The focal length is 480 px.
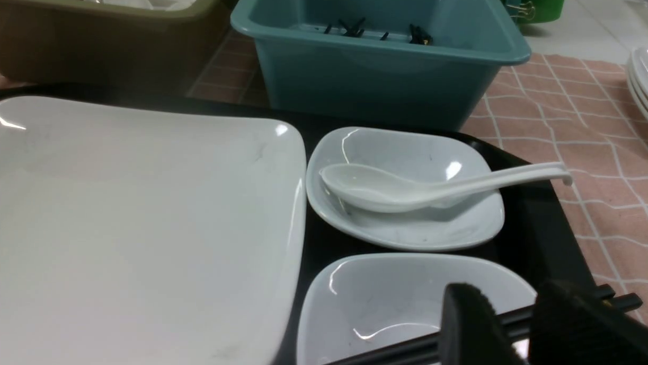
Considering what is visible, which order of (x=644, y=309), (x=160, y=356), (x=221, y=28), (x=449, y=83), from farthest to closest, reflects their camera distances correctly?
1. (x=221, y=28)
2. (x=449, y=83)
3. (x=644, y=309)
4. (x=160, y=356)

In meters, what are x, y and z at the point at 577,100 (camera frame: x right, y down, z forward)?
(0.269, -0.087, 0.509)

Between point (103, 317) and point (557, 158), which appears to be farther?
point (557, 158)

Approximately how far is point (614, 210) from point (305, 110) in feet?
0.86

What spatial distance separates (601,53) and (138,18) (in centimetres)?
54.4

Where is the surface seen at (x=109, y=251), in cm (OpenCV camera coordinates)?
(-12.8, 4.1, 28.9)

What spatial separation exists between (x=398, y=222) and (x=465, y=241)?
4.7 centimetres

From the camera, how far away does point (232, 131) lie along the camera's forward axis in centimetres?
38.1

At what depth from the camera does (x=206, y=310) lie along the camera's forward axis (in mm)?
262

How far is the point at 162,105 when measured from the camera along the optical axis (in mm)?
409

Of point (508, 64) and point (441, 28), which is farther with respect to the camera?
point (441, 28)

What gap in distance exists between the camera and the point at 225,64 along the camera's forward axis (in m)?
0.50

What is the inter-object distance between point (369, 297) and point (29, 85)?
0.37m

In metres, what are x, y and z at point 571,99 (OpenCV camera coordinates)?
(0.262, -0.088, 0.508)

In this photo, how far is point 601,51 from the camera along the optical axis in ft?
2.01

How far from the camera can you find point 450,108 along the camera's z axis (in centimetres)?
40.4

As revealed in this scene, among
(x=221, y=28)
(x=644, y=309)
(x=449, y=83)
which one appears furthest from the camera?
(x=221, y=28)

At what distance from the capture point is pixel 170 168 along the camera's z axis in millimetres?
350

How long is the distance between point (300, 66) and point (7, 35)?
0.24 metres

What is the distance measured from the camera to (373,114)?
16.50 inches

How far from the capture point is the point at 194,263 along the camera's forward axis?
28.6 cm

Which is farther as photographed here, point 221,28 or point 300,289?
point 221,28

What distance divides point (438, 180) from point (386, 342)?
0.14 meters
